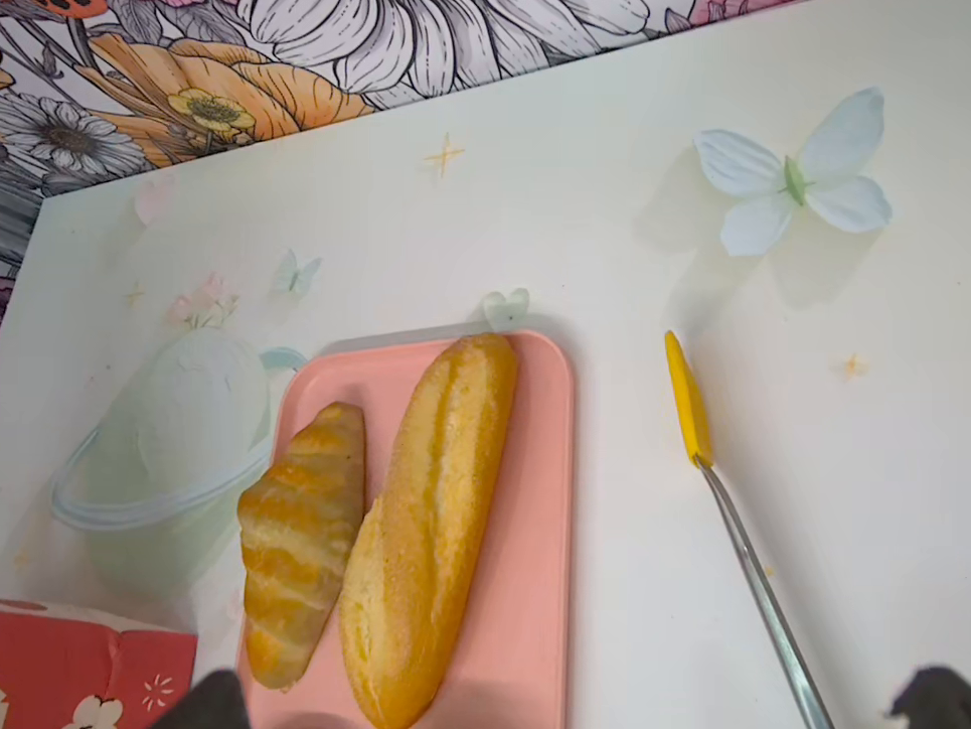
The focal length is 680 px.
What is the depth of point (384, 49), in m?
0.49
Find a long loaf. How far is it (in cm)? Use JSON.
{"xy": [417, 550], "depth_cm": 34.8}
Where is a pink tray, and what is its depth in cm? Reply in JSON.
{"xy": [504, 693], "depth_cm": 35.1}
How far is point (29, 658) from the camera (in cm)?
33.7
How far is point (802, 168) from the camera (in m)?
0.38
